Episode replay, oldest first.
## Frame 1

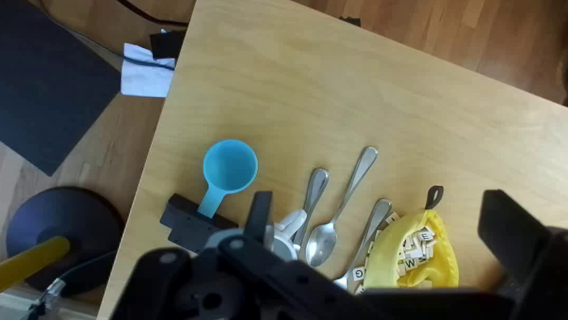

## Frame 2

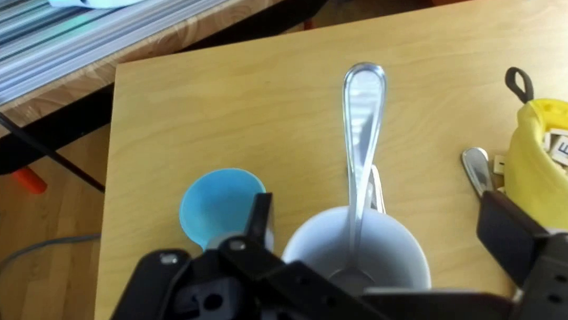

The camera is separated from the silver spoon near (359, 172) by 208mm.
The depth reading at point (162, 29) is 487mm.
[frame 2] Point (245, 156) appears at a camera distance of 376mm.
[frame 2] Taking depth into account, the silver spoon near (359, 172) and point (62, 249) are 1197mm apart.
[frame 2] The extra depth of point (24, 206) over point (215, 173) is 927mm.
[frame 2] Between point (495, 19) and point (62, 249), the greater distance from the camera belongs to point (62, 249).
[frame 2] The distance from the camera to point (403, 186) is 341mm.
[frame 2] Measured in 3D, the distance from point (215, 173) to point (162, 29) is 252mm.
